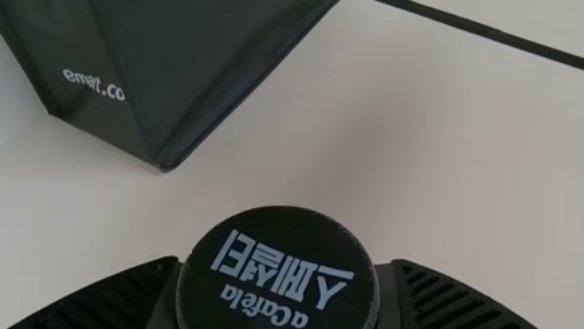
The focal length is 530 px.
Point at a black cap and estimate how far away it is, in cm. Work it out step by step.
Pixel: (277, 286)
Edge pixels: (177, 310), (376, 310)
Size in the image = 376 − 177 = 199 px
Physical size ≈ 3.8 cm
Distance from the camera = focal length × physical size ÷ size in the image = 530 × 3.8 ÷ 199 = 10.1 cm
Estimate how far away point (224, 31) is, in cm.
39.6
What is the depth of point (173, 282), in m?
0.113
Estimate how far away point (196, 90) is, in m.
0.399
